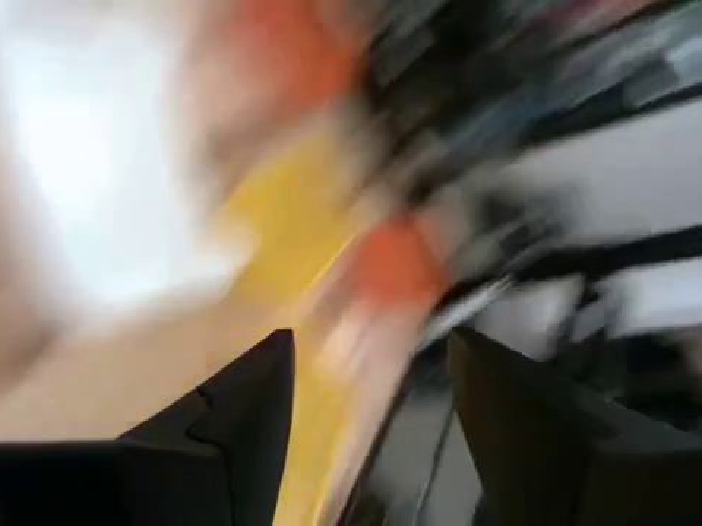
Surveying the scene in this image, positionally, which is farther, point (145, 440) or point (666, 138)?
point (666, 138)

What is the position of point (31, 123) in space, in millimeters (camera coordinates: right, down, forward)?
(-207, -91, 295)

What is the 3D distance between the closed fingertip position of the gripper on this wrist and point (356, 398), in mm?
458

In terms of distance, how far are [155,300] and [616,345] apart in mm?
766

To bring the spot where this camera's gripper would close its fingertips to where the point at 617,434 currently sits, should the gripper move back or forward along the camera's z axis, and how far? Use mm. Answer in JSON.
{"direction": "back", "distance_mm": 49}

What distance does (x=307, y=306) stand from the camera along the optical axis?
19.78 inches

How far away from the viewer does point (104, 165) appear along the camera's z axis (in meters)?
0.333

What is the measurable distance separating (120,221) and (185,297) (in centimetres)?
7.8

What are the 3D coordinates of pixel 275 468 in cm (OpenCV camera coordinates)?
(-1.4, 3.7, 8.4)

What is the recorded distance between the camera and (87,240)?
314mm

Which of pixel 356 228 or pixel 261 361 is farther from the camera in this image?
pixel 356 228

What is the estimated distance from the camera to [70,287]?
0.300 metres

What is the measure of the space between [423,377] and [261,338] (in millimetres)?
299

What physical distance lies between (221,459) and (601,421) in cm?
5.0

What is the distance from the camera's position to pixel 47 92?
306 mm

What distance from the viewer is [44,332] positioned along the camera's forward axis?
285 mm

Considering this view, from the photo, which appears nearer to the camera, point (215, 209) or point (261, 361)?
point (261, 361)

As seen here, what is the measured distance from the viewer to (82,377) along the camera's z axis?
0.299 m

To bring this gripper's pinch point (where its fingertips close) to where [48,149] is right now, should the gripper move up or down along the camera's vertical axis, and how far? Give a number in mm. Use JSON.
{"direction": "up", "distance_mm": 95}

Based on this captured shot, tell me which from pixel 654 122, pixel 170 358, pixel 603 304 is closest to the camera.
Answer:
pixel 170 358

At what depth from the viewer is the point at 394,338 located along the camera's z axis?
64.3 cm

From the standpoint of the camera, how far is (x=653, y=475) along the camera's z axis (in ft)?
0.163

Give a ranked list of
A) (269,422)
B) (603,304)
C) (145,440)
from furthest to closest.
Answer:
(603,304)
(269,422)
(145,440)

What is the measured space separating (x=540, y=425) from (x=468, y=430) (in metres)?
0.027

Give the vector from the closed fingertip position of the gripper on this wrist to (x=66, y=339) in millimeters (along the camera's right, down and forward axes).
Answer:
(-189, 29, 185)

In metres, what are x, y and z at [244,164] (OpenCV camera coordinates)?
(-0.103, -0.096, 0.456)

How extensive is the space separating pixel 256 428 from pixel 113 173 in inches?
12.80
